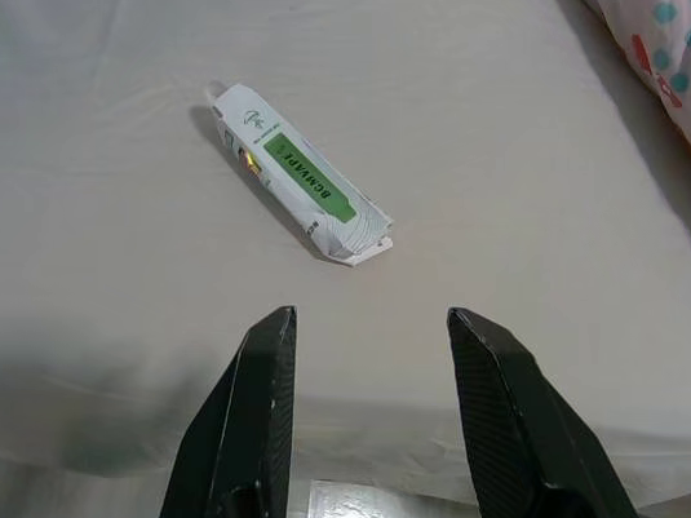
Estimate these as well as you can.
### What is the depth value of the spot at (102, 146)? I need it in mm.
363 mm.

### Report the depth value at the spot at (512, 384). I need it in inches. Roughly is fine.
3 in.

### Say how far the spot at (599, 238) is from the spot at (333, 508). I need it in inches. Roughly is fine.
21 in.

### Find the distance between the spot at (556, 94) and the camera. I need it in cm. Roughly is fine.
42 cm.

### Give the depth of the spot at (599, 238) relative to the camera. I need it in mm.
369 mm.

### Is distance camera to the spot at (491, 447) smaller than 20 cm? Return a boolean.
True

